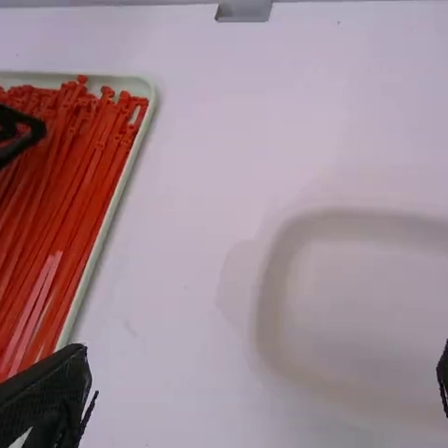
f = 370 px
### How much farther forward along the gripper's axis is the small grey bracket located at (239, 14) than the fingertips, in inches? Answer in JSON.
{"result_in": 16.5}

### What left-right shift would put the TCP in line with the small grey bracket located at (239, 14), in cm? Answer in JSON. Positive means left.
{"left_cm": 3.2}

